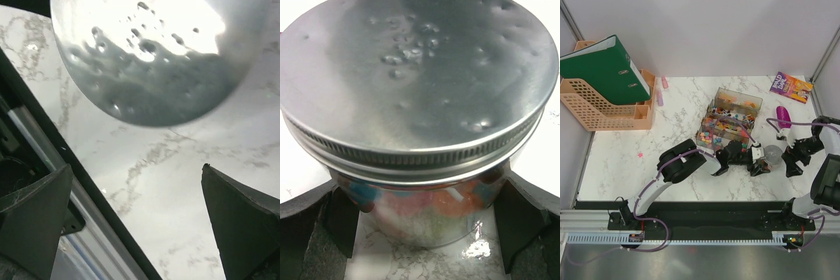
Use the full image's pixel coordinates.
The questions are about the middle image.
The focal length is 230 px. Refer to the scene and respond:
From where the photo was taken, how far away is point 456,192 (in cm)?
6.3

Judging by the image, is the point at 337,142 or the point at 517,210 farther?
the point at 517,210

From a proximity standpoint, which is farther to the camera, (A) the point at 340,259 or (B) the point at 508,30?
(A) the point at 340,259

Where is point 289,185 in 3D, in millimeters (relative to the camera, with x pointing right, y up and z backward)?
(-83, -29, -149)

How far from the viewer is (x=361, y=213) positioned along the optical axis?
136 mm

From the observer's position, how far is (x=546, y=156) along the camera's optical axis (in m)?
0.141

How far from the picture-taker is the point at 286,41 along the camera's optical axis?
0.069 meters

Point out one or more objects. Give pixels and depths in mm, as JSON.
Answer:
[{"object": "silver screw lid", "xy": [410, 76], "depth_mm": 59}]

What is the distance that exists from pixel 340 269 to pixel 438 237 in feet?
0.160

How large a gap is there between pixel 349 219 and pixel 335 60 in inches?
3.32

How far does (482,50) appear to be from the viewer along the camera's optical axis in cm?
6.3

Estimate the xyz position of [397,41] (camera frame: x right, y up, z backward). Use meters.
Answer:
(-0.007, 0.029, -0.068)

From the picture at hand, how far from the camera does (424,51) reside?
64 mm

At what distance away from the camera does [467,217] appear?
9.1 cm

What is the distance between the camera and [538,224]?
83mm

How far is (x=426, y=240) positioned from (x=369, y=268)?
3.9 cm

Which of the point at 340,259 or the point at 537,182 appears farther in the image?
the point at 537,182

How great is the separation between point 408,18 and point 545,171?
0.385ft
